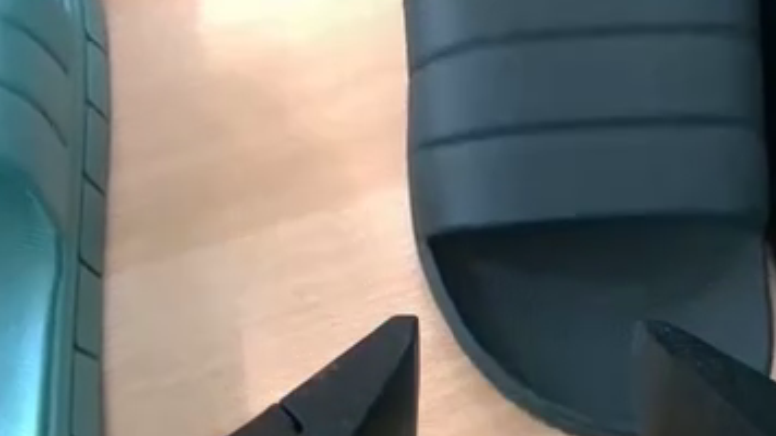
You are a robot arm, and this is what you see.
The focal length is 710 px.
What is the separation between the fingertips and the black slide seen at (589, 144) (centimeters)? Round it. 7
